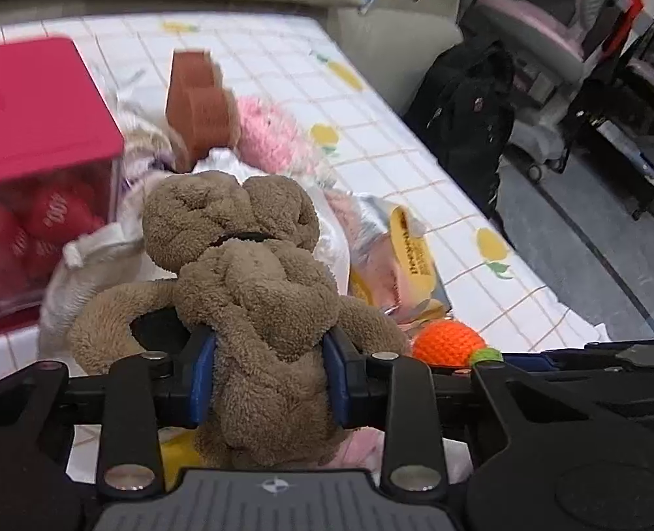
Along the viewing direction, how far away is point <362, 439>? A rough figure will do.

Approx. 0.27m

Estimate the distance that separates point <329, 115> and point <362, 439>. A rough figure will do.

Approx. 0.35m

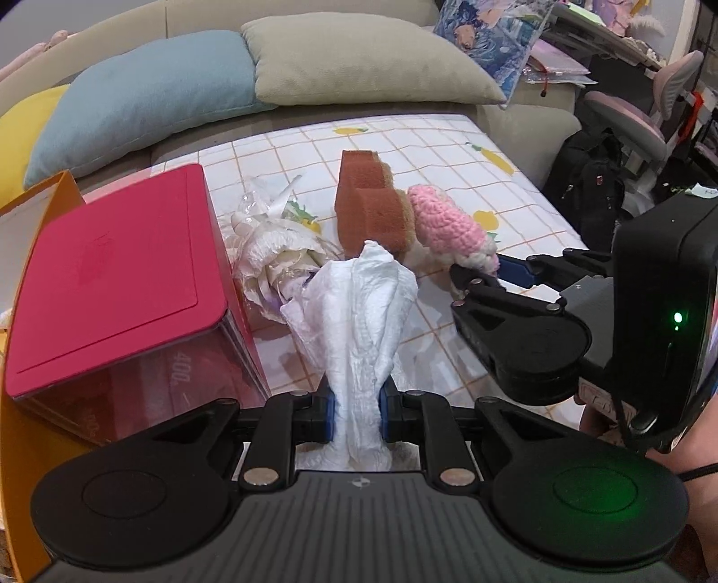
Along the viewing direction, how far away is point <425, 229>? A rough figure will do.

Approx. 0.21m

Estimate the distance that separates point <264, 448> and point <597, 165>. A rough figure will do.

Approx. 0.90m

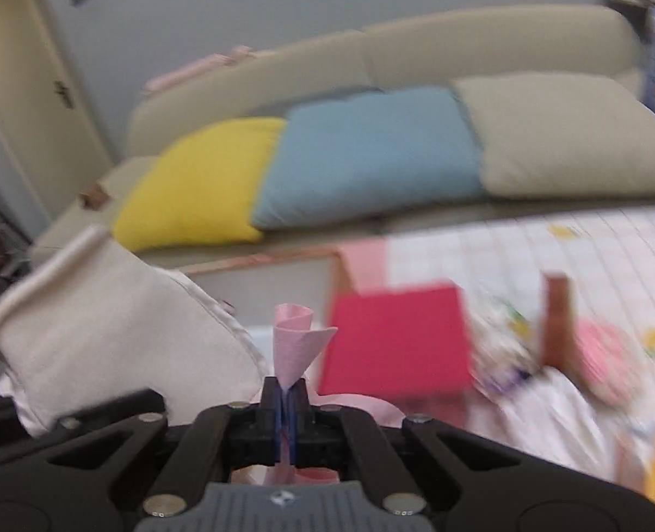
Along the viewing direction, how far away is point <421, 117>? A rough figure will do.

Approx. 0.76m

Estimate the distance that separates point <421, 117> and point <49, 125>. A rough figure will do.

Approx. 2.76m

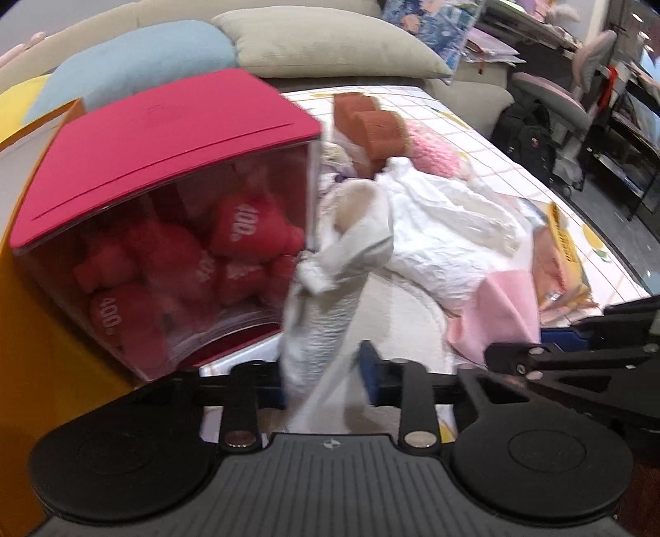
Along the viewing direction, how far away is point <478, 250>? A rough figure will do.

Approx. 0.18m

Estimate the distance that separates point <488, 424> and point <126, 144>. A rough figure will do.

Approx. 0.15m

